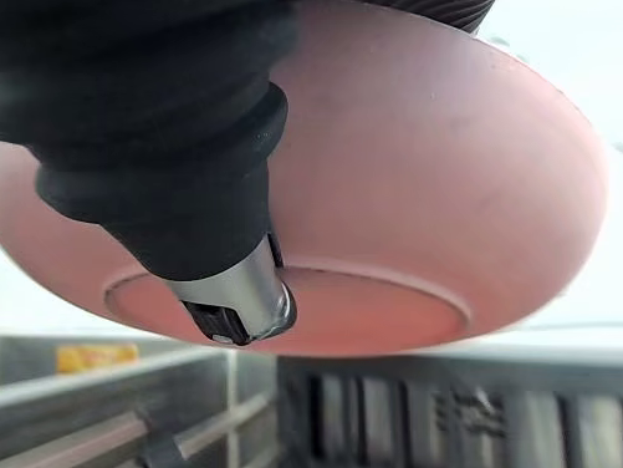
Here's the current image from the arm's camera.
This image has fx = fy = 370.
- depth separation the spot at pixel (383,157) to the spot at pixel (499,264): 1.0 inches
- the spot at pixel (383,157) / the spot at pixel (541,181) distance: 1.6 inches
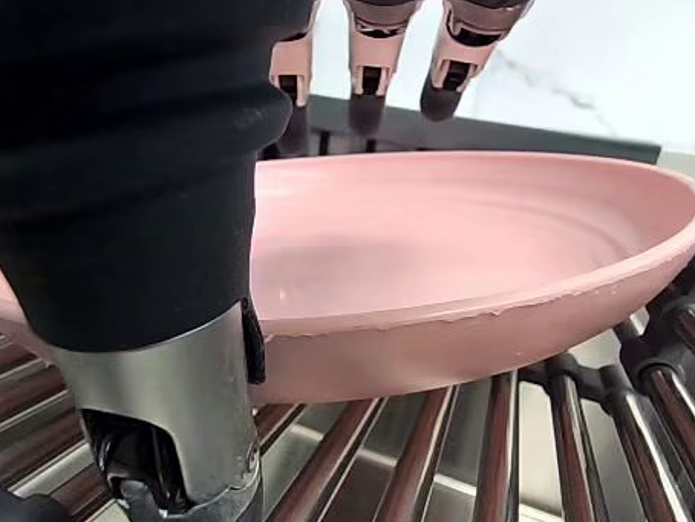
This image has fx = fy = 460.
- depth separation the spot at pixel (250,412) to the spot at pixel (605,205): 4.0 inches
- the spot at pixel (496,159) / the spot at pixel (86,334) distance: 8.3 inches
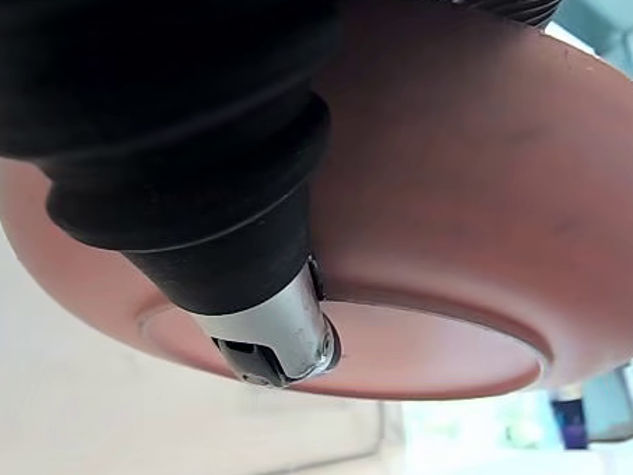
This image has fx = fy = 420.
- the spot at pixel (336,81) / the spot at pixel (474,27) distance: 1.0 inches
